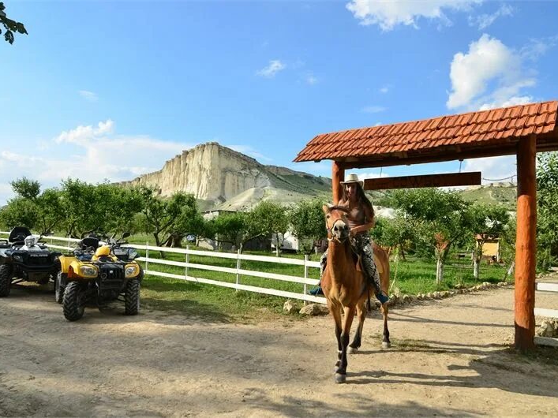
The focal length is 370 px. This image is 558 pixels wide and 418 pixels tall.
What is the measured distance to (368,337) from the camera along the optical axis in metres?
6.66

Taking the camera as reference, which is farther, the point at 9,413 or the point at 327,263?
the point at 327,263

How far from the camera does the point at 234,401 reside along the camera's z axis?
3.90 metres

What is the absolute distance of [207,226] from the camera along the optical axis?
94.9ft

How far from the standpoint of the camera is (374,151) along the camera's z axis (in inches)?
273

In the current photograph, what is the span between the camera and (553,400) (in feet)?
13.8

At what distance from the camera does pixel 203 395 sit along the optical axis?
4.00 metres

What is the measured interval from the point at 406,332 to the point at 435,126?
12.6 feet

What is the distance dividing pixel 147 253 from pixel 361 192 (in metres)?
10.1

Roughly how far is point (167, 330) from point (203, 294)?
3513mm

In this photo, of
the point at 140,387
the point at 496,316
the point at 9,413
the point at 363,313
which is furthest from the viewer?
the point at 496,316

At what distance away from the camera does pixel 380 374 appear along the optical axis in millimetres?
4868

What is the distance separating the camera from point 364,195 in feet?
18.1

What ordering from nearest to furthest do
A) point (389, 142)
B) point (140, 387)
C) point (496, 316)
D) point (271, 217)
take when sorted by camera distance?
point (140, 387), point (389, 142), point (496, 316), point (271, 217)

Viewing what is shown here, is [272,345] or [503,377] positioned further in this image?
[272,345]

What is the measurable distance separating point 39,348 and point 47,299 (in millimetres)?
4133

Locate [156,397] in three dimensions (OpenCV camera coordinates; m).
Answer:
(-1.27, 1.97, 3.89)

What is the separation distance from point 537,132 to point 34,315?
920 centimetres

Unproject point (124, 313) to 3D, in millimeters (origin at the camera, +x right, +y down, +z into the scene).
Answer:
(-3164, 2138, 7626)

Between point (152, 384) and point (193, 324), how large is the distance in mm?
2811

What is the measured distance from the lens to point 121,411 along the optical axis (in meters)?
3.55

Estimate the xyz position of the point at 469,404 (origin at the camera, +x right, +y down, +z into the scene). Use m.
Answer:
(2.04, 2.09, 4.01)

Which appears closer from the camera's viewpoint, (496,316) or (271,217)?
(496,316)
